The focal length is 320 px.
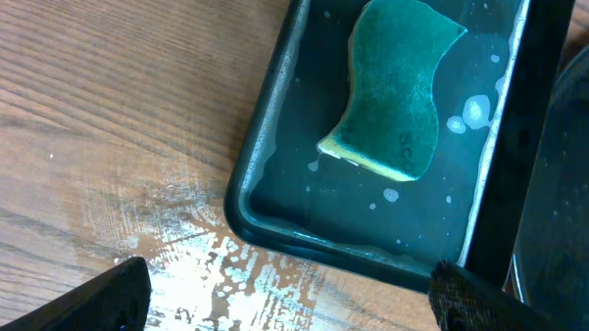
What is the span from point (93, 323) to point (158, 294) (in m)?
0.16

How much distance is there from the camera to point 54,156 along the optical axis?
205mm

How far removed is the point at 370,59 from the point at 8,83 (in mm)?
239

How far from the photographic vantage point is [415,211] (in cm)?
23.4

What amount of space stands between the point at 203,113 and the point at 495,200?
0.22 meters

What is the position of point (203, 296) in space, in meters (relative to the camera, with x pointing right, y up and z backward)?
(-0.062, -0.089, -0.216)

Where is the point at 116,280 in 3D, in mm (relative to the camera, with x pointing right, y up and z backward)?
(-44, -28, -77)

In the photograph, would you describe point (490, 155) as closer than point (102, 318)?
No

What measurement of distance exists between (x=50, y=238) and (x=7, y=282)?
0.04 meters

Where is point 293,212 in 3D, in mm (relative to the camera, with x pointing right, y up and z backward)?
(-1, -33, -220)

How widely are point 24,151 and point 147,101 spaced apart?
84 mm

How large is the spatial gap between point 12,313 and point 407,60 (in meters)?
0.30

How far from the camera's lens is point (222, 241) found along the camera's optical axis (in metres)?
0.22

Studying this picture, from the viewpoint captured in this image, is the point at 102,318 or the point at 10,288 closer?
the point at 102,318

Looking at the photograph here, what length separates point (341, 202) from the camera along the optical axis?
226 millimetres

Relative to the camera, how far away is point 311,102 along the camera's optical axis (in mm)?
226

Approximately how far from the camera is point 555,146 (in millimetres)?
251

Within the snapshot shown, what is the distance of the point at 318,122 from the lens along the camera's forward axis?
0.23m

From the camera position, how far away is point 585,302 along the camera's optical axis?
9.85 inches

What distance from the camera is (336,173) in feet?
0.74
